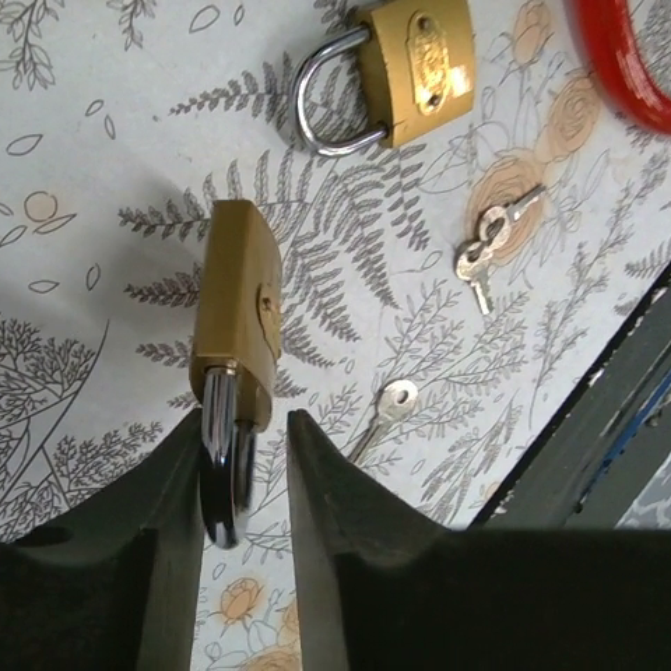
Question: Right or left: which way to slide the gripper toward the brass padlock at pixel (410,35)?
Answer: right

Question: My fingers vs the small silver key at pixel (475,255): how far apart, left to right? Roughly is fine.
Answer: 8 cm to the right

Question: Question for the scene: gripper goes 6 cm ahead in its facing direction — is the small silver key at pixel (475,255) still beyond it? (yes/no)
Answer: yes

Question: Tell me how much farther the gripper must advance to line up with the brass padlock at pixel (410,35). Roughly is fine.
Answer: ~8 cm

